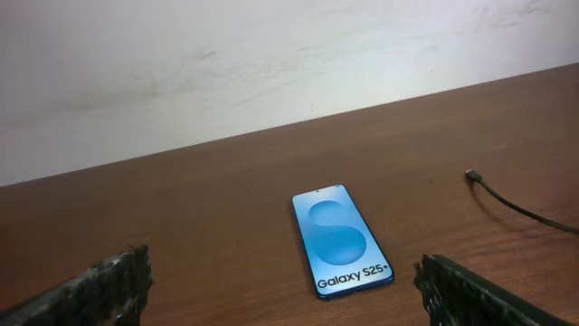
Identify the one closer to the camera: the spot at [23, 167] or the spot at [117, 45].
The spot at [117, 45]

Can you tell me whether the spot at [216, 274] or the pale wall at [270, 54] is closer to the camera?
The spot at [216, 274]

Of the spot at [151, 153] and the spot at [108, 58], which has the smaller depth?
The spot at [108, 58]

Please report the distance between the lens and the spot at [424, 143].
47.1 centimetres

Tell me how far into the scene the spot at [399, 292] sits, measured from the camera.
26.1 centimetres

